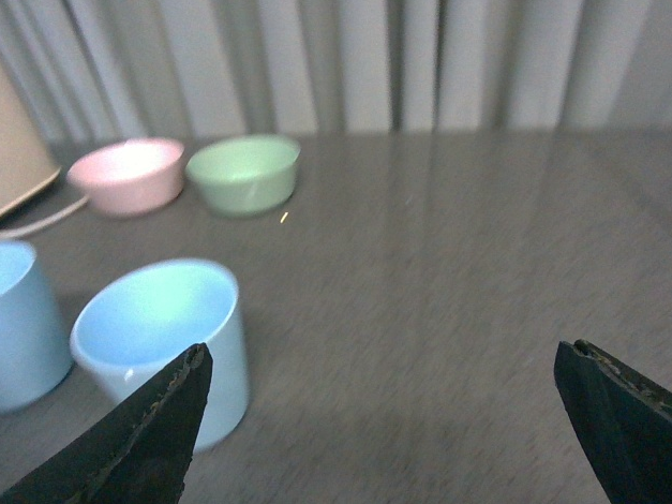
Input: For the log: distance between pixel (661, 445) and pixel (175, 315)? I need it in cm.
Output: around 23.1 cm
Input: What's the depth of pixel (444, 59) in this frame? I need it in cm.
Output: around 57.0 cm
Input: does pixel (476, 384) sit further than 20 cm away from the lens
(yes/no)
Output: yes
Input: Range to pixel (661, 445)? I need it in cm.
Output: around 7.1 cm
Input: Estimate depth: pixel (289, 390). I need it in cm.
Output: around 27.5 cm
